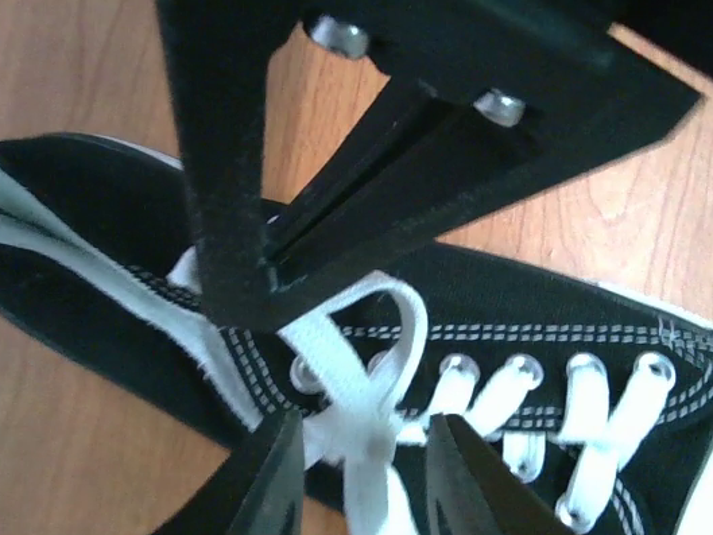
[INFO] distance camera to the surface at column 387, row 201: 8.2 cm
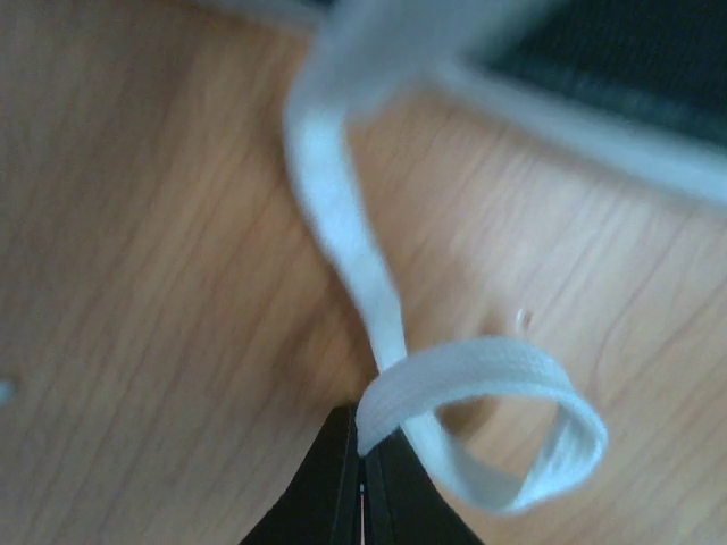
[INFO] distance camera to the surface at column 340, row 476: 6.6 cm
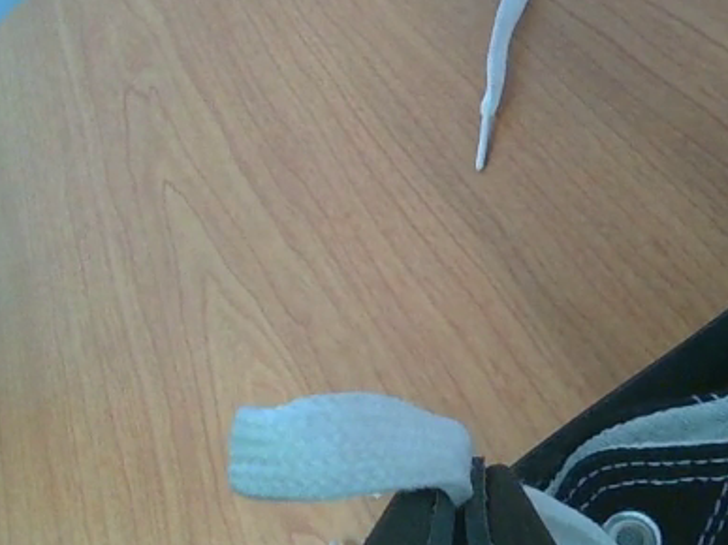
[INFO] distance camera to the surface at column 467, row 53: 26.1 cm
